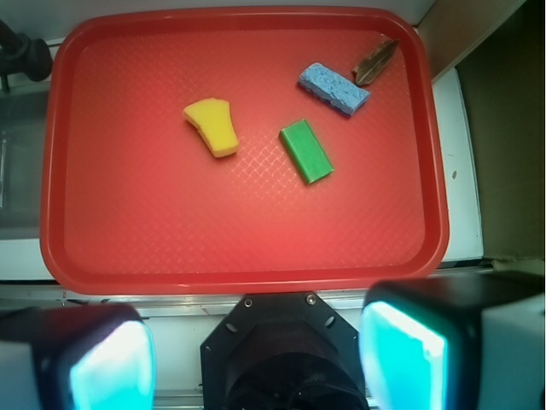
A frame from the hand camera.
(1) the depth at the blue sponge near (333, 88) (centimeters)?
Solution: About 29.6 centimeters.
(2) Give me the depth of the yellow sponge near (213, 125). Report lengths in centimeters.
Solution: Close to 28.9 centimeters.
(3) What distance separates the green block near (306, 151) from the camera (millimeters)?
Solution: Around 292 millimeters.
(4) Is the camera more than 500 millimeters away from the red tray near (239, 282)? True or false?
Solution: False
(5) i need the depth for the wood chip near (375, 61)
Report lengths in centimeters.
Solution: Depth: 30.7 centimeters.
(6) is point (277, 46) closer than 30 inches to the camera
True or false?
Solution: True
